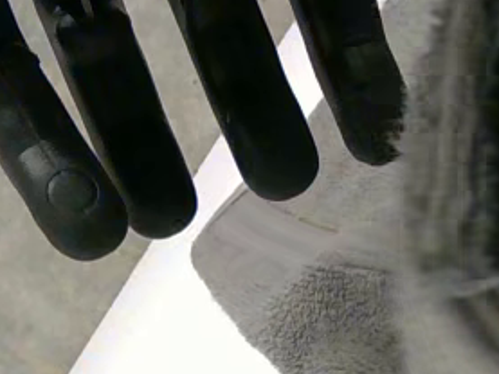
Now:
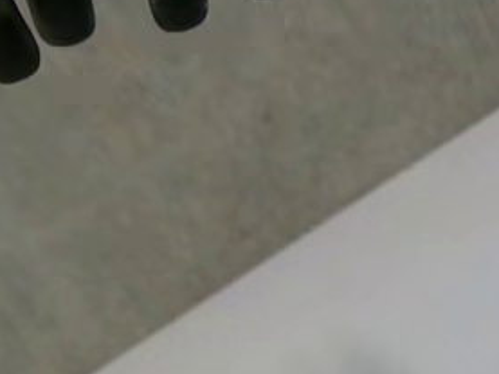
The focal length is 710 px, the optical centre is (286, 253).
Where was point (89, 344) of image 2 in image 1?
[67, 332]
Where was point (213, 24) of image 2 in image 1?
[47, 40]
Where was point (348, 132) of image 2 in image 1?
[191, 79]
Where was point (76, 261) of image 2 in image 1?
[26, 270]
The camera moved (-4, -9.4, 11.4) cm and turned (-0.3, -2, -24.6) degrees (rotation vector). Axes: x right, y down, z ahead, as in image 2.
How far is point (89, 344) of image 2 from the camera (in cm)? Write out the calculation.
Same point in image 1: (67, 332)
Lens distortion: small
With the camera's turn undone = (67, 332) rotated by (0.3, 2, 24.6) degrees = (81, 235)
Parallax in y = 235 - 344 = -109 px
Pixels from centre = 235 - 253 = -18 px
Depth = (focal length * move down - pixels from centre * move ahead) / parallax = (710 * (-9.4) - (-18) * 11.4) / (-109) = (-6674 - (-205.2)) / (-109) = -6468.8 / (-109) = 59.3 cm
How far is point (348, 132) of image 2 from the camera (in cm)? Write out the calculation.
Same point in image 1: (191, 79)
Lens distortion: small
With the camera's turn undone = (191, 79) rotated by (0.3, 2, 24.6) degrees = (297, 57)
Parallax in y = 57 - 132 = -75 px
Pixels from centre = 57 - 253 = -196 px
Depth = (focal length * move down - pixels from centre * move ahead) / parallax = (710 * (-9.4) - (-196) * 11.4) / (-75) = (-6674 - (-2234.4)) / (-75) = -4439.6 / (-75) = 59.2 cm
